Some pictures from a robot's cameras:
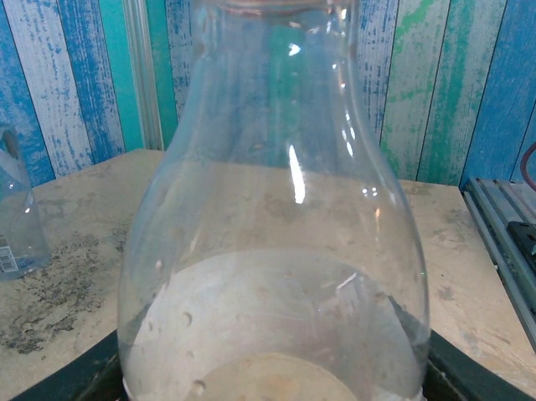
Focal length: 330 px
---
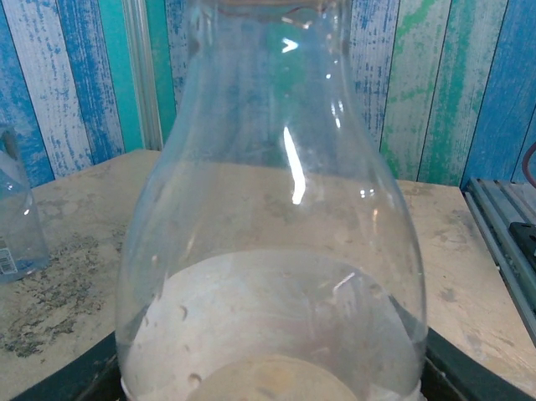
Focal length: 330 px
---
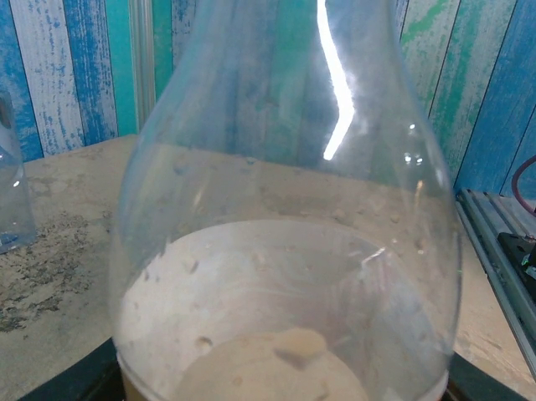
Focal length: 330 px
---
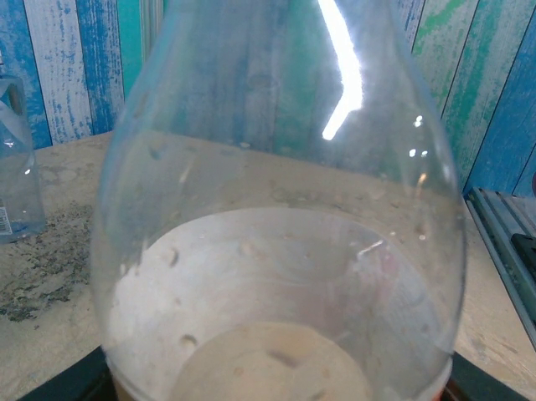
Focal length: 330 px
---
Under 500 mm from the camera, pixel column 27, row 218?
Yes
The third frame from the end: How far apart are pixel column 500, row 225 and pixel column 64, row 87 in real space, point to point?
775 mm
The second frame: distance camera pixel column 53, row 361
248 mm
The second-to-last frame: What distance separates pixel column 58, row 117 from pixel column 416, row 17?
674 mm
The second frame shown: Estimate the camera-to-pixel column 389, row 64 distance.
597 mm
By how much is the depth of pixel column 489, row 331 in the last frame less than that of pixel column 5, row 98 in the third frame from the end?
238 mm
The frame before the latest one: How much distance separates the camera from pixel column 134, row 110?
796 mm
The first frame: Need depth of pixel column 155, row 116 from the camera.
815 mm
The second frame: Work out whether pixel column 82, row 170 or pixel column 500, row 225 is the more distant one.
Pixel column 82, row 170
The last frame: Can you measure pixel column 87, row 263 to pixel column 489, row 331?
371 mm
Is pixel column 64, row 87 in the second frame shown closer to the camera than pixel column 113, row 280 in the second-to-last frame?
No
